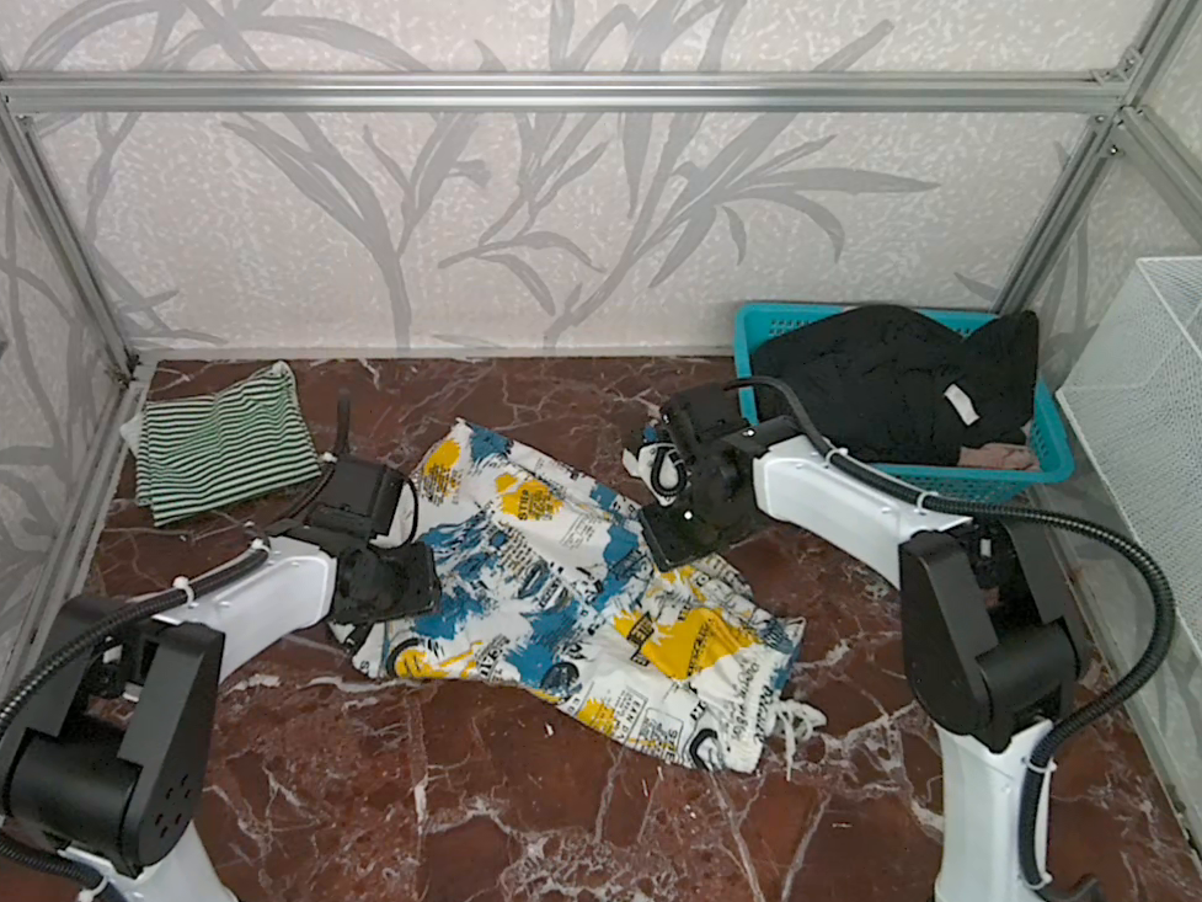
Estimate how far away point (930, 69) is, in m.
0.98
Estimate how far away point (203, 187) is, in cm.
108.2
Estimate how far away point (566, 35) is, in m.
0.94
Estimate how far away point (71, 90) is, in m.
0.96
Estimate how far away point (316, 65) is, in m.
0.97
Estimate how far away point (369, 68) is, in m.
0.97
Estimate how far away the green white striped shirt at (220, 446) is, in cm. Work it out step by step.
Real size ≈ 20.3 cm
Edge pixels: (137, 472), (302, 419)
Apparent size = √((302 - 137)² + (472 - 419)²) = 173 px
Focal length ≈ 910 px
Depth = focal length × real size / apparent size = 910 × 20.3 / 173 = 106.8 cm
